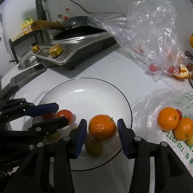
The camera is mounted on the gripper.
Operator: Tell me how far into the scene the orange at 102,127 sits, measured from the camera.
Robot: 10.9 centimetres
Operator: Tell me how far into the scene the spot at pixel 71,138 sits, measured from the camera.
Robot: 7.9 centimetres
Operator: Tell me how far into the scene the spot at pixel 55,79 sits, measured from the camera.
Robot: 26.2 centimetres
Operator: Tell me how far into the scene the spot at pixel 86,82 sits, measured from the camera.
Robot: 19.6 centimetres
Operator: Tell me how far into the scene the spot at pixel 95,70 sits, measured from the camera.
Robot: 27.1 centimetres
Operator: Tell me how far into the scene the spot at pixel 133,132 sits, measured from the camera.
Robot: 8.5 centimetres
